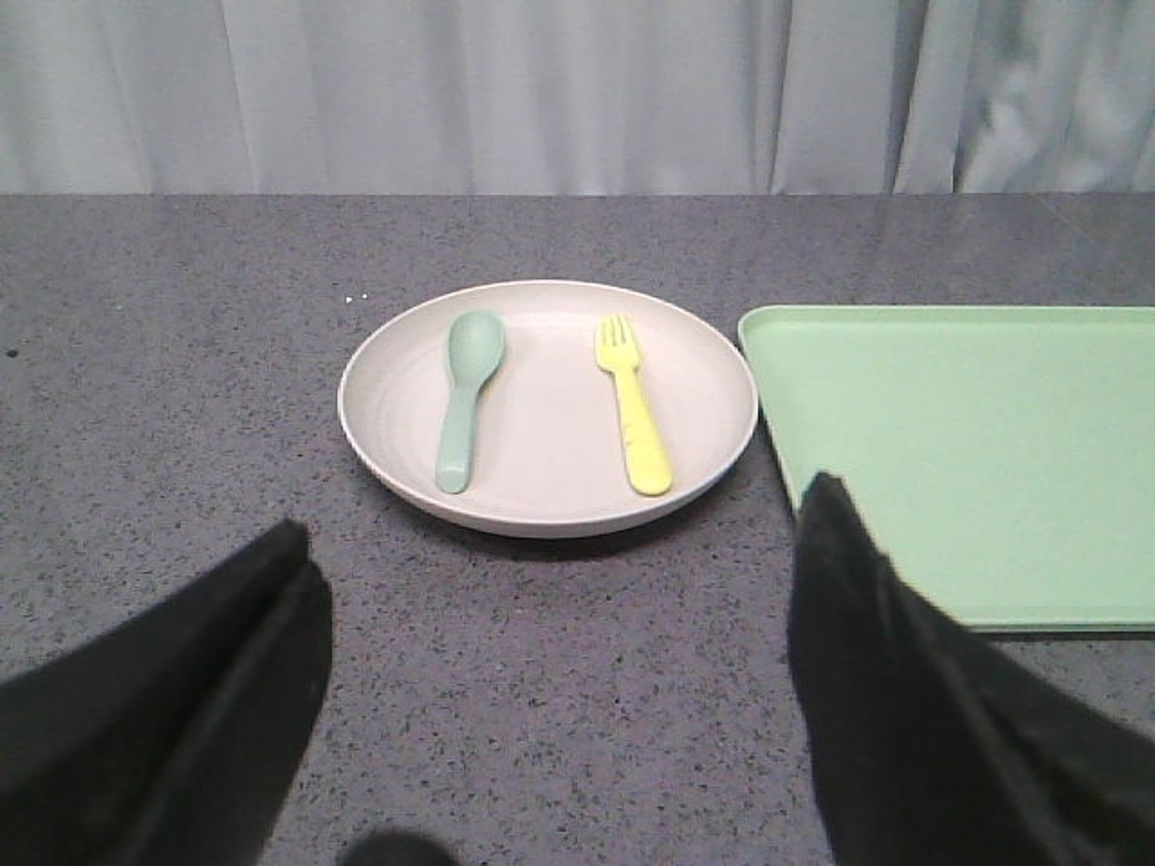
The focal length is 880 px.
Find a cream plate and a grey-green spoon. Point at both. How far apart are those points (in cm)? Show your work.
Cream plate: pixel (547, 403), depth ≈ 51.1 cm
Grey-green spoon: pixel (464, 392), depth ≈ 49.9 cm
Difference across the image ≈ 4.7 cm
Depth difference = 51.1 - 49.9 = 1.2 cm
Total distance = √(difference across the image² + depth difference²) = √(4.7² + 1.2²) = 4.9 cm
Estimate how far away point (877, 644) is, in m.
0.09
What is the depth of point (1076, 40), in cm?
71.9
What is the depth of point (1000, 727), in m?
0.07
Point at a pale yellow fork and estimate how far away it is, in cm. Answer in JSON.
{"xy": [636, 424], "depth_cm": 47.8}
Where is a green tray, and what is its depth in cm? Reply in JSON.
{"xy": [957, 462], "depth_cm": 47.9}
